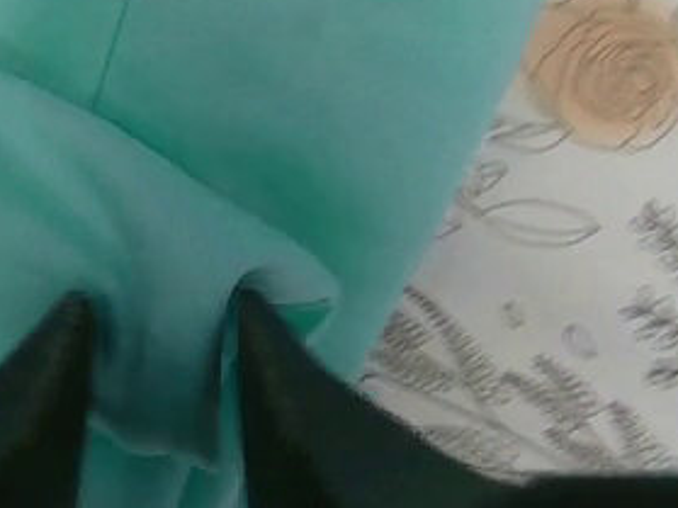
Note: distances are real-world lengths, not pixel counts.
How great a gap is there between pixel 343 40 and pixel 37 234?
65 millimetres

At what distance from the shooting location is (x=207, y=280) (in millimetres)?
158

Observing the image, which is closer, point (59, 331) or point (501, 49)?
point (59, 331)

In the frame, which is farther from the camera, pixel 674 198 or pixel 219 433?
pixel 674 198

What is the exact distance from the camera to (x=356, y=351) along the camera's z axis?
18.5 centimetres

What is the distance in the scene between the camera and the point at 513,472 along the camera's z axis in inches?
7.64

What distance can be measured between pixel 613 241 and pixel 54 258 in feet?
0.341

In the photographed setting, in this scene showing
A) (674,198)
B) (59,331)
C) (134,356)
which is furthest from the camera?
(674,198)

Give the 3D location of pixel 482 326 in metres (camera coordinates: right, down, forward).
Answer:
(0.027, 0.014, 0.191)

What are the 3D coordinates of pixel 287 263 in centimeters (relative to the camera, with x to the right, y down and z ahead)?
(-0.9, 0.2, 16.4)

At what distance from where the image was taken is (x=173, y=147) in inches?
6.78

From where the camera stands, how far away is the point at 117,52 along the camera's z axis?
0.169 m

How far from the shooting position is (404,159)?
0.180 m

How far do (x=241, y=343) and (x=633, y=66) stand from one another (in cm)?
10.3

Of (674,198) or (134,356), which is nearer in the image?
(134,356)

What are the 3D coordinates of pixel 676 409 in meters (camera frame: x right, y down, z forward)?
(0.062, 0.029, 0.194)

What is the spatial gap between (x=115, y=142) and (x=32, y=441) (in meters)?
0.088

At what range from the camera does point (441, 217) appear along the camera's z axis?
7.36 inches

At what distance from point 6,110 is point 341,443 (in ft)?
0.331

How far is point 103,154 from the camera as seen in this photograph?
0.161m

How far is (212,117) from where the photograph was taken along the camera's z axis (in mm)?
172

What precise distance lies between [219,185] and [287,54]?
27 mm

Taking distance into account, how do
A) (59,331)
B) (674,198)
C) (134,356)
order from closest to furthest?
(59,331) → (134,356) → (674,198)
